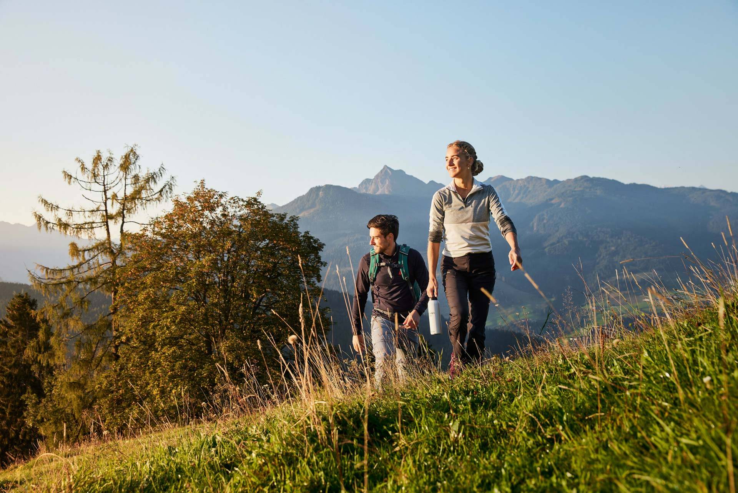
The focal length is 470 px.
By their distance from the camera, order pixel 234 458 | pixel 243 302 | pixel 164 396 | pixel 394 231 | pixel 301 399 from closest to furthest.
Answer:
pixel 234 458, pixel 301 399, pixel 394 231, pixel 164 396, pixel 243 302

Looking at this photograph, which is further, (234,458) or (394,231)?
(394,231)

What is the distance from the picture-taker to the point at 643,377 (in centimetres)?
231

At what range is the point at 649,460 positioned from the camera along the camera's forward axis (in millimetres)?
1659

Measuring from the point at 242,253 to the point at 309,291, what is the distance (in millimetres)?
7343

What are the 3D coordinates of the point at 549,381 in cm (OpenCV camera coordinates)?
(106, 80, 279)

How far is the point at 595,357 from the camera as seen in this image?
3.14 meters

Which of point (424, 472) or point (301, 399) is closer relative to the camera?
point (424, 472)

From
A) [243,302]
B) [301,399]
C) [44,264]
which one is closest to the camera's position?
[301,399]

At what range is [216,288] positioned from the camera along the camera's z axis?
75.5 ft

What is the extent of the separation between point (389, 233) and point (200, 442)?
2946 mm

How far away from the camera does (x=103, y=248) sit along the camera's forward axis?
27.2 metres

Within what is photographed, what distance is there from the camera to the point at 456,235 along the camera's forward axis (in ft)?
17.0

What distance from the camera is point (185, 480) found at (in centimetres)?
279

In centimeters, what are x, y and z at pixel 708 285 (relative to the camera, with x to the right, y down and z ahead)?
(264, 30, 369)

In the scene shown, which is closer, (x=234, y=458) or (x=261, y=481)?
(x=261, y=481)

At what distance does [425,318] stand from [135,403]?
201 ft

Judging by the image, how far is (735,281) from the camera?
333cm

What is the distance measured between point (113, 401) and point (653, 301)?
24043mm

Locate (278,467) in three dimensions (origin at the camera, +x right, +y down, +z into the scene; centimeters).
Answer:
(-47, 115, 247)

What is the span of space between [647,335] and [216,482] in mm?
3014

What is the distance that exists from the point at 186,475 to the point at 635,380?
263cm

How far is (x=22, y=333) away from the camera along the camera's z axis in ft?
124
